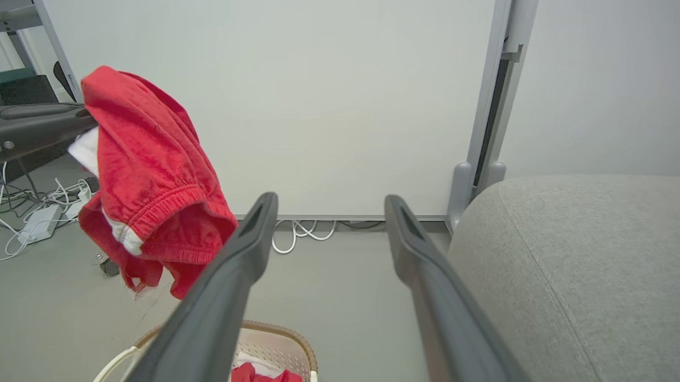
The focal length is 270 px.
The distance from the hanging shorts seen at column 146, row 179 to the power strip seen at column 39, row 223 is 125.2 centimeters.
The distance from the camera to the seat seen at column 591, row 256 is 25.6 centimeters.
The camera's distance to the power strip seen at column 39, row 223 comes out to 92.8 centimeters.
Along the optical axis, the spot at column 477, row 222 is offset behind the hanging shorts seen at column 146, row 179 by 21.7 centimeters.
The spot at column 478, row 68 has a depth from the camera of 55.8 centimeters.
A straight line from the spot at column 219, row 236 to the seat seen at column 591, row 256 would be 34.6 centimeters long.
